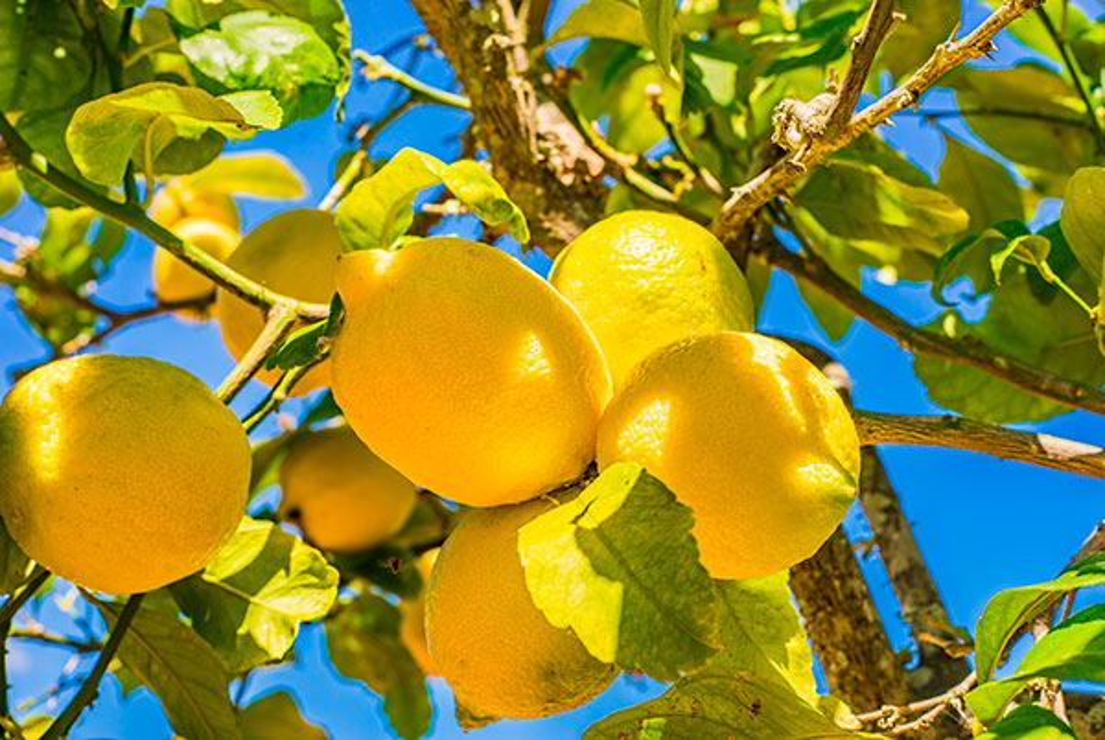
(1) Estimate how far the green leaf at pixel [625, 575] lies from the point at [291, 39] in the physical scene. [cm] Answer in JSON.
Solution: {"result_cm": 24.3}
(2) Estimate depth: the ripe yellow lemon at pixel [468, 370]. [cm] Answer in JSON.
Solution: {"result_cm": 43.7}
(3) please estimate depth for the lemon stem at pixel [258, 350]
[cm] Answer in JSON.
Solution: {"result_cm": 51.0}
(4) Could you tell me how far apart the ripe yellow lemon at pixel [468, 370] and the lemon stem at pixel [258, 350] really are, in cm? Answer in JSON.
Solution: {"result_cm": 9.8}
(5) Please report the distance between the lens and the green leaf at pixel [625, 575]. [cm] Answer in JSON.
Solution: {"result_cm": 39.5}
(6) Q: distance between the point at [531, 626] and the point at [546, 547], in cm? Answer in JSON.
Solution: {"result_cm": 3.5}
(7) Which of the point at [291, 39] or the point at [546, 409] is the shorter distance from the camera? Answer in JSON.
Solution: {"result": "point at [546, 409]"}
